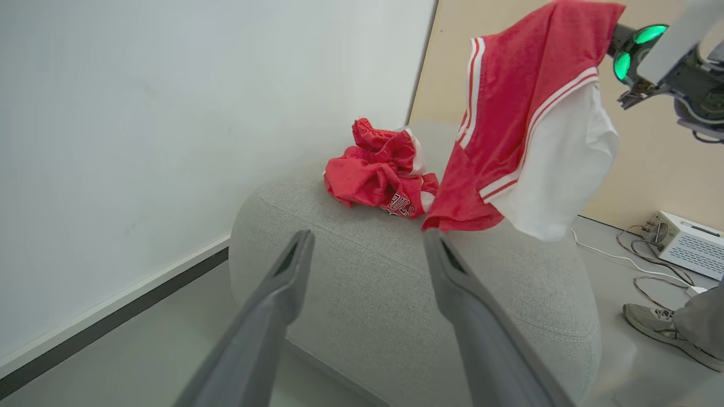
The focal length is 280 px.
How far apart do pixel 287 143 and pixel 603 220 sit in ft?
5.164

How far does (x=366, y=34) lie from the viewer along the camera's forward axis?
2.983 ft

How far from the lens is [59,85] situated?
1.100ft

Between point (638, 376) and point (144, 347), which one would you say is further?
point (638, 376)

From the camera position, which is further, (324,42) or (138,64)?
(324,42)

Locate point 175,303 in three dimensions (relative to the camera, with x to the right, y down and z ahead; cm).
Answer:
(-41.7, 19.7, 60.1)

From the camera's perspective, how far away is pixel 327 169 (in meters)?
0.403

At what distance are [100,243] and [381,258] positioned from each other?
48.2cm

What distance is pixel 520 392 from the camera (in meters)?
0.051

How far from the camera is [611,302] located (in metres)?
0.858

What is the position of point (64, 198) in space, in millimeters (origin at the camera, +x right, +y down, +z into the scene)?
(-442, -25, 386)

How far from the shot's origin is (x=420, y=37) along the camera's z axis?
1315mm

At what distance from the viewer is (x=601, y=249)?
1150 millimetres

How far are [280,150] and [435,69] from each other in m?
0.998

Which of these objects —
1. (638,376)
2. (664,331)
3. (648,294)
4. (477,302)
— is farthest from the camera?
(648,294)

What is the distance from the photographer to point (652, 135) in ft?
3.741

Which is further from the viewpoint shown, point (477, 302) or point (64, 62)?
point (64, 62)

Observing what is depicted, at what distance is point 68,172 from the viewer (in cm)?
37.9

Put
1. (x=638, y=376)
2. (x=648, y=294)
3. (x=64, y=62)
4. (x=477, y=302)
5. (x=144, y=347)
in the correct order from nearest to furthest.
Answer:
(x=477, y=302) < (x=64, y=62) < (x=144, y=347) < (x=638, y=376) < (x=648, y=294)

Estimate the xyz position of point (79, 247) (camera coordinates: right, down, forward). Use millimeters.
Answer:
(-459, 52, 425)

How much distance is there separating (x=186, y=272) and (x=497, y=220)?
25.98 inches

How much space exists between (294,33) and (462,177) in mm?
587

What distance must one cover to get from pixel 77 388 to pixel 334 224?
51.5 centimetres
